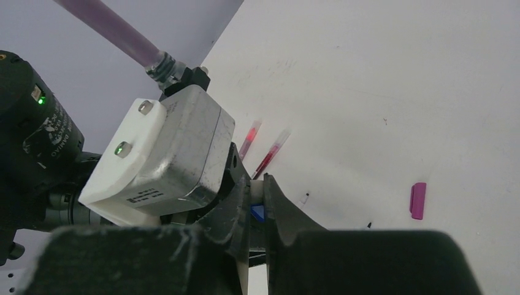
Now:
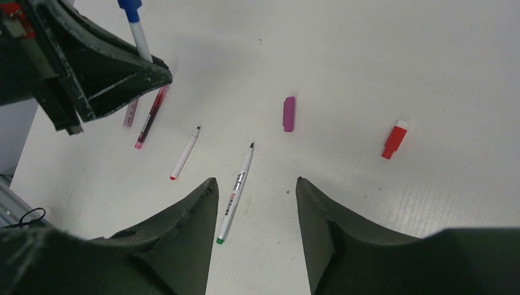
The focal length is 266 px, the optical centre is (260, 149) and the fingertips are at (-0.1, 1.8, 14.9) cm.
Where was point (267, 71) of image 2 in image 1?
[391, 150]
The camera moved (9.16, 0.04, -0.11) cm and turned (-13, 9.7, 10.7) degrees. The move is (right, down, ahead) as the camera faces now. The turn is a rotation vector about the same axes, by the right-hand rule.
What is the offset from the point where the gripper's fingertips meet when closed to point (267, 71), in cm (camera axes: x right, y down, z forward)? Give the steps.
Same point in image 1: (391, 150)
Lens distortion: small
Corrected for the turn = (391, 150) rotated by (13, -9.7, -10.7) degrees = (335, 71)
Shift in x = 335 - 267 = 68 px
Pixels from centre = 335 - 260 = 75 px
Depth = (focal length * move right - pixels from centre * move ahead) / shift = (266 * 9.16 - 75 * (-0.11)) / 68 = (2436.56 - (-8.25)) / 68 = 2444.81 / 68 = 36.0 cm
Right of the camera = (x - centre x) * depth / focal length = (267 - 260) * 36.0 / 266 = 0.9 cm
Down from the camera = (y - centre y) * depth / focal length = (71 - 149) * 36.0 / 266 = -10.6 cm
Offset = (right, down, depth) - fingertips = (0.9, -10.6, 36.0) - (-0.1, 1.8, 14.9) = (1.0, -12.4, 21.1) cm
Between the fingers? no
